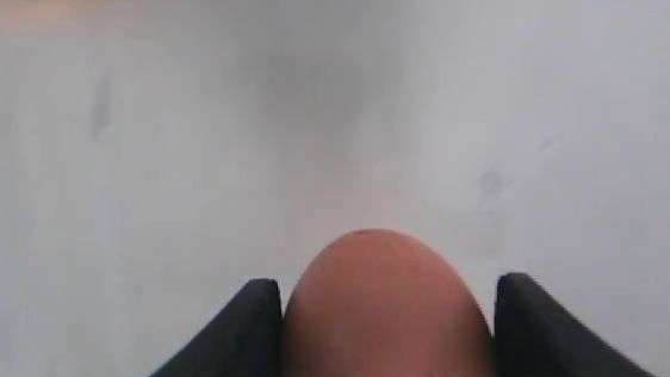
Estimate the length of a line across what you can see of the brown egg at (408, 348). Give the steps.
Actual size: about 3.7 cm
Endpoints: (284, 348), (490, 348)
Size in the image = 490 - 284 = 206 px
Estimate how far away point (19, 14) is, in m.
0.14
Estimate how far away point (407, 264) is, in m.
0.11
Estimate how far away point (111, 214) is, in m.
0.16
